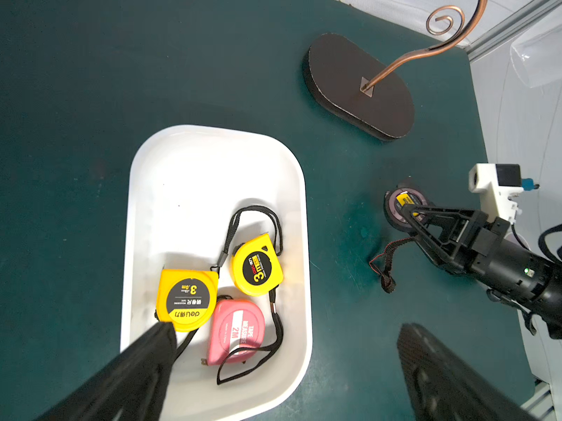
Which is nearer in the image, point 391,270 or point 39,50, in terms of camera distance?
point 39,50

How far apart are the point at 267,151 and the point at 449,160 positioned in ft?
1.25

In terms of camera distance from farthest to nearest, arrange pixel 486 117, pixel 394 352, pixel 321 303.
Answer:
pixel 486 117 > pixel 394 352 > pixel 321 303

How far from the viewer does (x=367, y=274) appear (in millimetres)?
343

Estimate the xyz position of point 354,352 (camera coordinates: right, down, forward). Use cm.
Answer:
(10.1, 18.0, 32.1)

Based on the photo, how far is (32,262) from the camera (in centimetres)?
21.8

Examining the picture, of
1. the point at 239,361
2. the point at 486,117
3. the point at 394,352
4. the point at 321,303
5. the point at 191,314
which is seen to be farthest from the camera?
the point at 486,117

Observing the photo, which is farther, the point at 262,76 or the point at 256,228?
the point at 262,76

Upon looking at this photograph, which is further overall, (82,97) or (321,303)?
(321,303)

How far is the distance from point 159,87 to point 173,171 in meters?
0.10

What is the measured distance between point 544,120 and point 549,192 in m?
0.14

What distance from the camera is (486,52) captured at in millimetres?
524

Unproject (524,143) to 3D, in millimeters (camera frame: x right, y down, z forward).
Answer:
(511, -132, 474)

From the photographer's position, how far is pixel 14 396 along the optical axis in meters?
0.20

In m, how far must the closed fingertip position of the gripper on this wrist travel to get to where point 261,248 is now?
0.17

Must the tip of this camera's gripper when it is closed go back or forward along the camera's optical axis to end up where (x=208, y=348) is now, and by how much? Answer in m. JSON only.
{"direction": "forward", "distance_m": 0.153}

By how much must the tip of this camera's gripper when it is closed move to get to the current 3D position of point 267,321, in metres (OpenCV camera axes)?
(-0.019, 0.074, 0.187)

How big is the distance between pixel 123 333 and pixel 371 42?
0.51m

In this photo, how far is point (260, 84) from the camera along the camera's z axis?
31.8 cm

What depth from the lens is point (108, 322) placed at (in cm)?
23.2

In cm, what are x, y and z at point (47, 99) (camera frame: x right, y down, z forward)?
(-22.8, -10.2, 23.4)

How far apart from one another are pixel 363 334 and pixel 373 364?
0.04m

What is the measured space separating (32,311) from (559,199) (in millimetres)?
790

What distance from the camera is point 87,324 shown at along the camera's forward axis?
0.743 feet

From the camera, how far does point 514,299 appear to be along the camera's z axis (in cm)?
24.4

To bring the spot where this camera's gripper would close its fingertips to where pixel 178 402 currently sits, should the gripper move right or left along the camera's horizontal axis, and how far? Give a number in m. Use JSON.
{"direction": "left", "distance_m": 0.098}

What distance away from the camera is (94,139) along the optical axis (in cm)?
24.4
